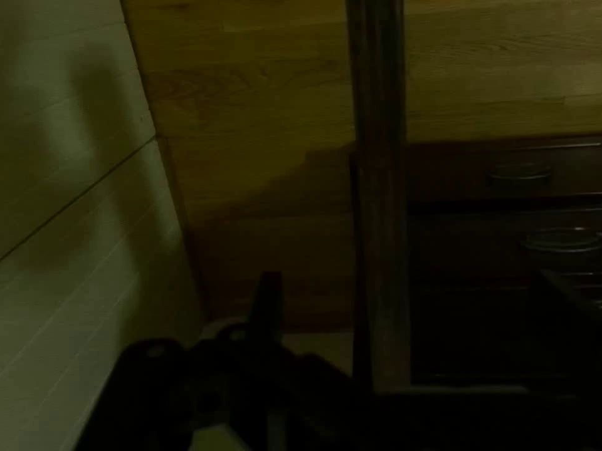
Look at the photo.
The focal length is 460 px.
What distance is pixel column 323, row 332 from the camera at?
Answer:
~123.7 centimetres
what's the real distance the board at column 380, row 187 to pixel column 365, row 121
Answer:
~2.6 centimetres
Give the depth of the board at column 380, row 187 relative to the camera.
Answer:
~17.5 centimetres
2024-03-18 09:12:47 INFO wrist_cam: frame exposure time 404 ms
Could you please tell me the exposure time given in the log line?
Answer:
404 ms
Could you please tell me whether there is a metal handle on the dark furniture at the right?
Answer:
Yes, there is a metal handle on the dark furniture.
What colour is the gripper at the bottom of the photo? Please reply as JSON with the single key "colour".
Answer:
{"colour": "black"}
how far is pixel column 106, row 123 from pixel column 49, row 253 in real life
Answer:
~26.8 centimetres
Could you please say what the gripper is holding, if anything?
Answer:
Nothing that can be seen
